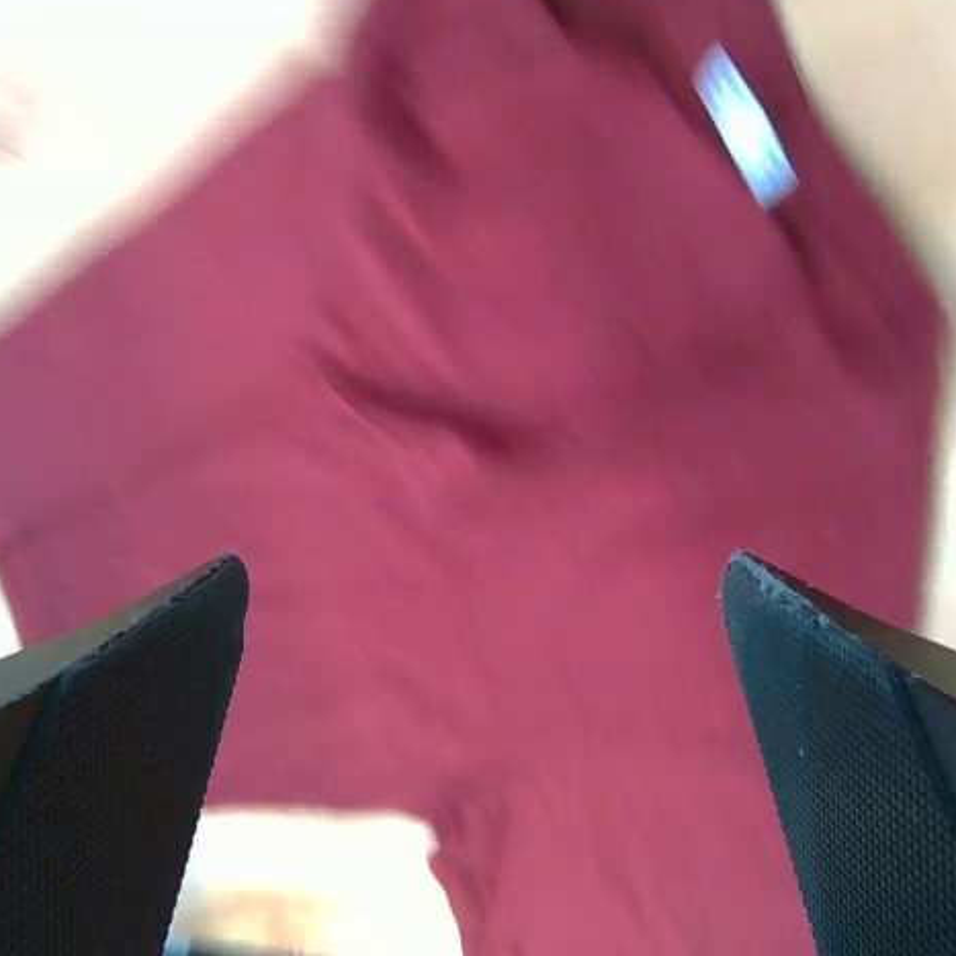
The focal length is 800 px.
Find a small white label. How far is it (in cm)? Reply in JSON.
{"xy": [740, 117], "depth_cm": 25.2}
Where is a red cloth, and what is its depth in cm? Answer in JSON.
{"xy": [475, 353], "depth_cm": 32.9}
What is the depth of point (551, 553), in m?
0.33
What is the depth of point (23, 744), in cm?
7.7
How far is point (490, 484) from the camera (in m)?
0.34
